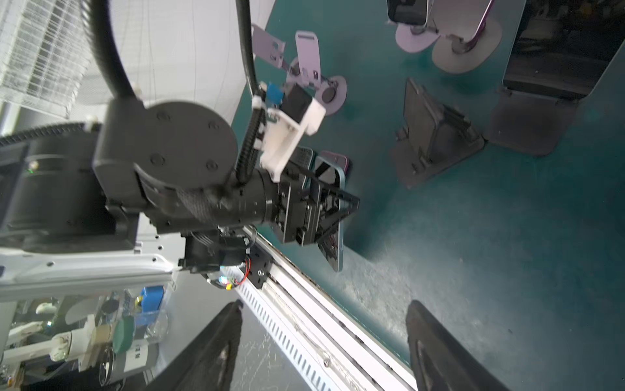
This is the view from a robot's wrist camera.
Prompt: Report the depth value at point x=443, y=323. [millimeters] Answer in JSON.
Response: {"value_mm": 275}

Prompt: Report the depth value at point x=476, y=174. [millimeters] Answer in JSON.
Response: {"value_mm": 285}

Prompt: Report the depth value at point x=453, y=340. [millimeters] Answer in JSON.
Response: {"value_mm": 65}

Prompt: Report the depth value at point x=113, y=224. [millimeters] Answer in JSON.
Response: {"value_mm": 162}

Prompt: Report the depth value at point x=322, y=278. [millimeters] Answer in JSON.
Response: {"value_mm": 389}

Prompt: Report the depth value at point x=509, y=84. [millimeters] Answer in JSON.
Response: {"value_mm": 237}

